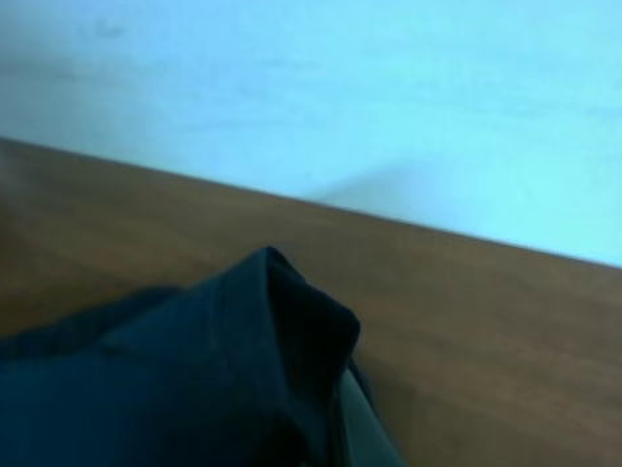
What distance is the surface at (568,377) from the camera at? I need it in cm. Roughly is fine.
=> about 27 cm
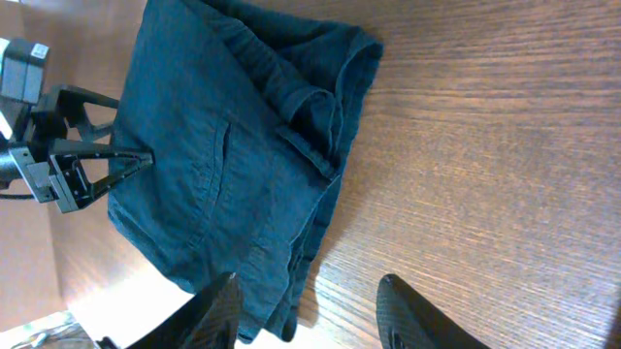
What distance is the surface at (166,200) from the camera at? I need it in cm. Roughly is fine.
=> about 32 cm
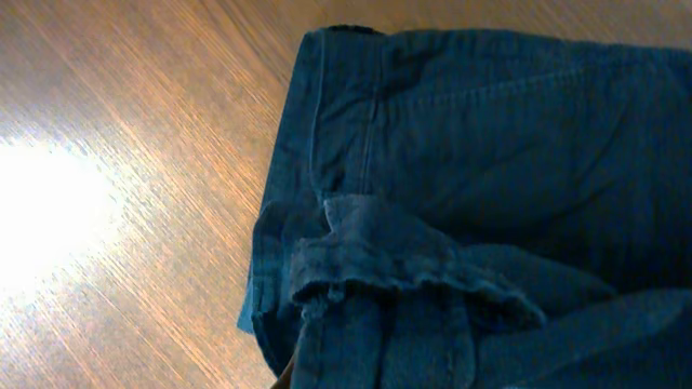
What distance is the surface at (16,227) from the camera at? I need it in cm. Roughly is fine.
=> about 25 cm
